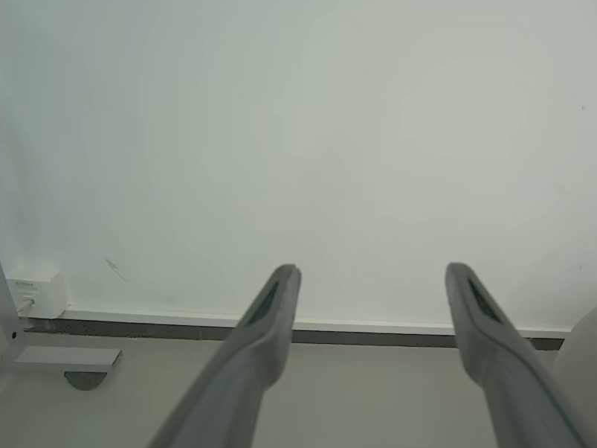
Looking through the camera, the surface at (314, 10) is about five hundred ninety-two millimetres away.
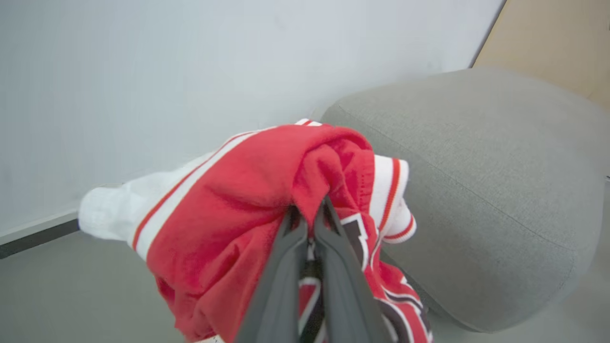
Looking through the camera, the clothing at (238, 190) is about ninety-six millimetres away.
